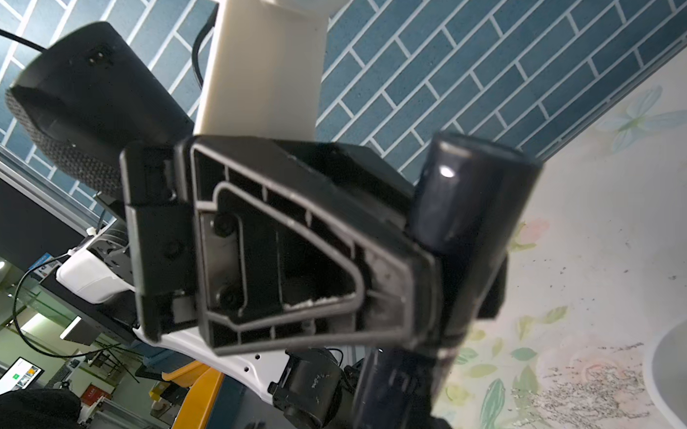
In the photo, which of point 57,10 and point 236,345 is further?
point 57,10

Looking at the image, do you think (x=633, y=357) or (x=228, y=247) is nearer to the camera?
(x=228, y=247)

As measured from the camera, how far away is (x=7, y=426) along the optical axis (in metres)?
1.572

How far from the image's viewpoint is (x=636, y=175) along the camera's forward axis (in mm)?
419

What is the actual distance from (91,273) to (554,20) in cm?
71.3

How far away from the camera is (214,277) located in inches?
3.72

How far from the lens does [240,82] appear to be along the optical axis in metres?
0.105

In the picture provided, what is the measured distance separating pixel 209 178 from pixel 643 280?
16.46 inches

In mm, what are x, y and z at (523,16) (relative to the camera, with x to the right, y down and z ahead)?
(280, -286, 551)

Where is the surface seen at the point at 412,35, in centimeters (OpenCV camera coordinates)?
(10.9, -26.3, 55.4)

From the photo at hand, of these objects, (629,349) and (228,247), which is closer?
(228,247)

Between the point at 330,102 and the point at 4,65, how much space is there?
52.5 cm

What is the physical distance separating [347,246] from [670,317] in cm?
37.2

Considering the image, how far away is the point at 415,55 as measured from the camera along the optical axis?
566mm

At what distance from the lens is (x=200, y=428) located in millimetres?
599

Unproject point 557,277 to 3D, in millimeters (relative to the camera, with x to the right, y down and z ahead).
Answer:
(257, 72, 398)

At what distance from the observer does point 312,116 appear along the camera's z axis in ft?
0.403

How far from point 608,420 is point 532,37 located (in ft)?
1.716

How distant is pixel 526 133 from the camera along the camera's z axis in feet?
2.057

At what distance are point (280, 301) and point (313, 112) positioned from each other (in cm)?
6.5

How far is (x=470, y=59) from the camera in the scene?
573mm

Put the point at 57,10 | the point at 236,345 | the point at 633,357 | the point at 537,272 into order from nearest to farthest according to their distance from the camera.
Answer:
the point at 236,345 < the point at 633,357 < the point at 537,272 < the point at 57,10

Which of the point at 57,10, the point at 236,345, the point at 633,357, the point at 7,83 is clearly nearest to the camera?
the point at 236,345
